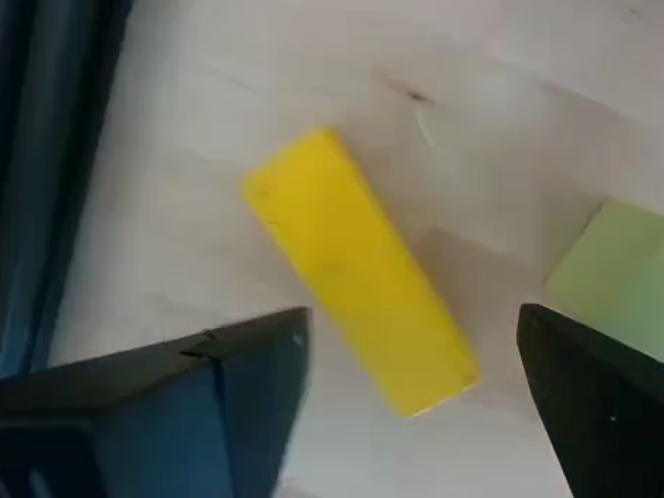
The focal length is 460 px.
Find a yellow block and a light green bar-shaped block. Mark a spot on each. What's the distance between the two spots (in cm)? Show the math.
Yellow block: pixel (314, 202), depth ≈ 11.1 cm
Light green bar-shaped block: pixel (644, 283), depth ≈ 9.5 cm
Offset in the image plane ≈ 7.3 cm
Depth offset = 11.1 - 9.5 = 1.6 cm
Straight-line distance = √(offset in the image plane² + depth offset²) = √(7.3² + 1.6²) = 7.5 cm
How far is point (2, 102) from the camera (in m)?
0.116
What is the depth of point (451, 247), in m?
0.128
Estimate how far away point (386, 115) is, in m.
0.120
